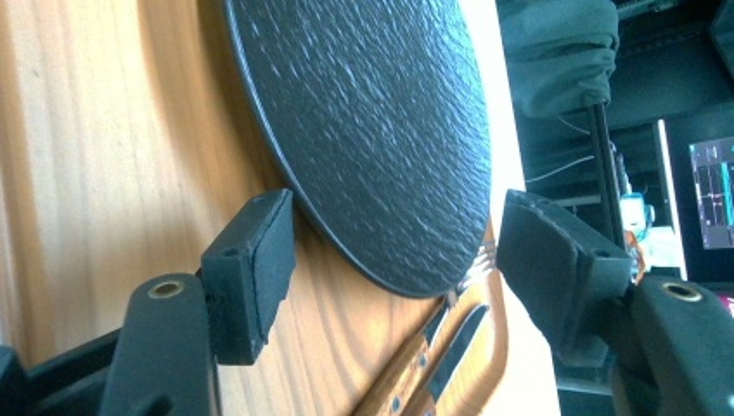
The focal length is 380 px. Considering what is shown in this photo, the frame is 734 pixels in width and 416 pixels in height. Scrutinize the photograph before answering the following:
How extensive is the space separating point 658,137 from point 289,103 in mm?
1589

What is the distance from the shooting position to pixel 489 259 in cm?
27.4

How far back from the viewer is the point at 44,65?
82 mm

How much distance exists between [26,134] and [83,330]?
43 millimetres

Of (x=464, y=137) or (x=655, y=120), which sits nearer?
(x=464, y=137)

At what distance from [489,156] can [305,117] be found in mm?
168

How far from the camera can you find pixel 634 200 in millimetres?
1117

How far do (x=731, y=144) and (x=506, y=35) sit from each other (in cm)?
88.4

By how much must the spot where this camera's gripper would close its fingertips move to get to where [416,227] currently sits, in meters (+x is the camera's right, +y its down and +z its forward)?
(0.015, 0.003, 0.065)

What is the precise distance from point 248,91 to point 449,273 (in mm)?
124

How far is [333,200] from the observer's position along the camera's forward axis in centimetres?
13.1

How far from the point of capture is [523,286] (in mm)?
92

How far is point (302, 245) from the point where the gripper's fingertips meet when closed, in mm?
41

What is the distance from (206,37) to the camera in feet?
0.38

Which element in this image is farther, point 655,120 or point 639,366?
point 655,120

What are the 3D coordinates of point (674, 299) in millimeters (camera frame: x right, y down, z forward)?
(52, 15, 63)

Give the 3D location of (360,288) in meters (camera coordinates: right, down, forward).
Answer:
(-0.002, 0.034, 0.161)

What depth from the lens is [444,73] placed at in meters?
0.24

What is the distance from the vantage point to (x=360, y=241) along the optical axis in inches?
5.37

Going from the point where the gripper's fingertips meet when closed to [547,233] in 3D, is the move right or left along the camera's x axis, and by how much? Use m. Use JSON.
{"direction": "right", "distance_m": 0.031}

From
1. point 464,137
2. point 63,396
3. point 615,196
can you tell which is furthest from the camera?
point 615,196

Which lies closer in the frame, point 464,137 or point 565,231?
point 565,231

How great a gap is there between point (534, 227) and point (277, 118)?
82mm

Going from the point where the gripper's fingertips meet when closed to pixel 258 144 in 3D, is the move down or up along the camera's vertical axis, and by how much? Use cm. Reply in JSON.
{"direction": "up", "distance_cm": 2.8}

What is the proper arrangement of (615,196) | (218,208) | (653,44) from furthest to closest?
(653,44), (615,196), (218,208)

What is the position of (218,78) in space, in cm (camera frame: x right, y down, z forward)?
(-4.6, -4.0, 11.8)

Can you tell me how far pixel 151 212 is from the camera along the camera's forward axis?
9.6 centimetres
